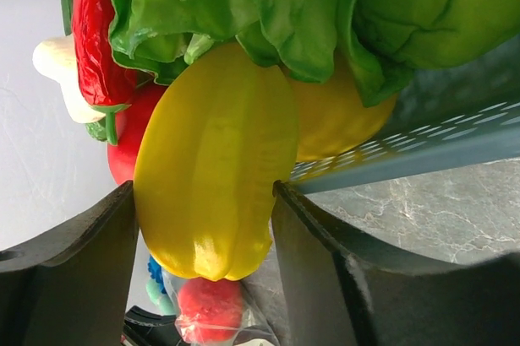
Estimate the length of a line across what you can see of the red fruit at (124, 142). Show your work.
Physical span ≈ 5.3 cm
Edge pixels: (112, 177), (147, 84)
Span in pixels = √((147 - 112)² + (177 - 84)²) = 99 px
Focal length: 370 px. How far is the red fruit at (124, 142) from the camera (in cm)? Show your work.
Distance = focal length × physical span / span in pixels = 370 × 5.3 / 99 = 19.8 cm
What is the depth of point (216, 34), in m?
0.12
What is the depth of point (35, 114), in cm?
76.6
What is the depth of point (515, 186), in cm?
15.1
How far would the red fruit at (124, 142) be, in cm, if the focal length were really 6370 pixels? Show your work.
Distance = focal length × physical span / span in pixels = 6370 × 5.3 / 99 = 341.0 cm
